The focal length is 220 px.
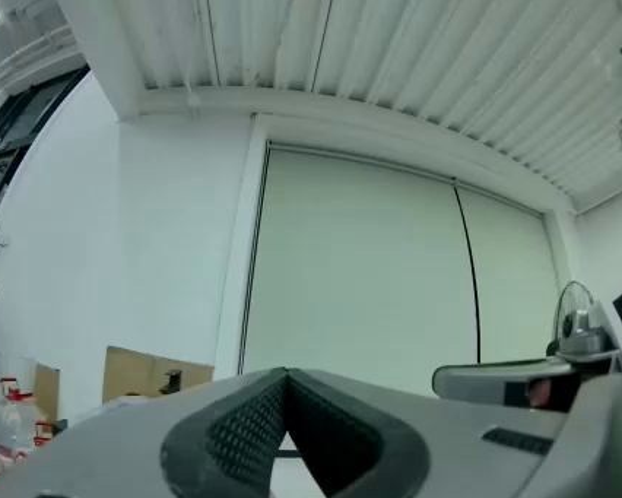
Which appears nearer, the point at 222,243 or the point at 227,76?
the point at 222,243

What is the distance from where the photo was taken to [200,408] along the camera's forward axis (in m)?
0.062

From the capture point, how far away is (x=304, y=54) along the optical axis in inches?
50.32

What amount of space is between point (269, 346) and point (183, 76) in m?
2.083

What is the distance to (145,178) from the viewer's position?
1.166m

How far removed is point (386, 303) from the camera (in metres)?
1.414

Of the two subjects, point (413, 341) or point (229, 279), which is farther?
point (413, 341)

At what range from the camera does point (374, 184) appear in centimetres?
172.7

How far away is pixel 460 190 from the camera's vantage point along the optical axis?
77.01 inches

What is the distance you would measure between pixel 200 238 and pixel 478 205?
244.2 cm

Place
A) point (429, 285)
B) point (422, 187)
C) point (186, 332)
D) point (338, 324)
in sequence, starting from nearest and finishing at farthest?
point (186, 332) → point (338, 324) → point (429, 285) → point (422, 187)

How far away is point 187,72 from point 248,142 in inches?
30.67

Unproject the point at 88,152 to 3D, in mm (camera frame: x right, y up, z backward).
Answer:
(-1678, 778, -1130)

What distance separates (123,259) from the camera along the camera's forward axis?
0.978 m

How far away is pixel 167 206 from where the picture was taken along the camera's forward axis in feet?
3.729

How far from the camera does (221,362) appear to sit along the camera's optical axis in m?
0.918

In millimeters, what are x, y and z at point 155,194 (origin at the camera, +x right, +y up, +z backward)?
(-945, 345, -1145)

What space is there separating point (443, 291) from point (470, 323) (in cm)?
36.7

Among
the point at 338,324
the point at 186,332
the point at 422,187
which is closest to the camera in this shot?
the point at 186,332

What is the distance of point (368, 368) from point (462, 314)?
0.870 m

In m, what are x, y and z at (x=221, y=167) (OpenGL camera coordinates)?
(-0.564, 0.531, -1.298)

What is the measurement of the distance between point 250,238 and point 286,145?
3.052ft

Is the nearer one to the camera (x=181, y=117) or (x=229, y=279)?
(x=229, y=279)
